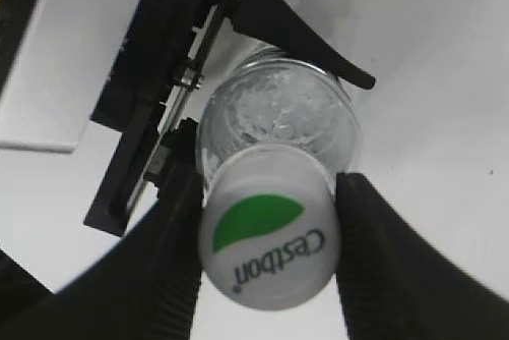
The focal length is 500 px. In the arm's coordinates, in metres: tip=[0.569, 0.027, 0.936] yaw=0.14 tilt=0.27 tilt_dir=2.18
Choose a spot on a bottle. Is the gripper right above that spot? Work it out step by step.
Bottle: pixel (278, 127)
Going straight down, the gripper lands at: (271, 211)
Error right in the picture: about -0.003 m
Error up in the picture: about 0.009 m
Picture right, in the arm's axes = (cos(yaw), sin(yaw)) = (cos(0.14), sin(0.14)) = (0.990, 0.140)
Picture up, in the arm's axes = (-sin(yaw), cos(yaw)) = (-0.140, 0.990)
Move = error right * picture right + error up * picture up = -0.003 * (0.990, 0.140) + 0.009 * (-0.140, 0.990) = (-0.004, 0.008) m
Goal = tip + move = (0.569, 0.027) + (-0.004, 0.008) = (0.565, 0.035) m
Distance to move = sqrt((-0.004)^2 + 0.008^2) = 0.009 m
Lined up (within 0.02 m)? 0.009 < 0.02, so yes
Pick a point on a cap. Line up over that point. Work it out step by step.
Cap: pixel (269, 239)
Going straight down, the gripper lands at: (271, 211)
Error right in the picture: about 0.001 m
Error up in the picture: about 0.001 m
Picture right, in the arm's axes = (cos(yaw), sin(yaw)) = (cos(0.14), sin(0.14)) = (0.990, 0.140)
Picture up, in the arm's axes = (-sin(yaw), cos(yaw)) = (-0.140, 0.990)
Move = error right * picture right + error up * picture up = 0.001 * (0.990, 0.140) + 0.001 * (-0.140, 0.990) = (0.001, 0.001) m
Goal = tip + move = (0.569, 0.027) + (0.001, 0.001) = (0.570, 0.028) m
Distance to move = sqrt(0.001^2 + 0.001^2) = 0.001 m
Lined up already (within 0.02 m)? 0.001 < 0.02, so yes
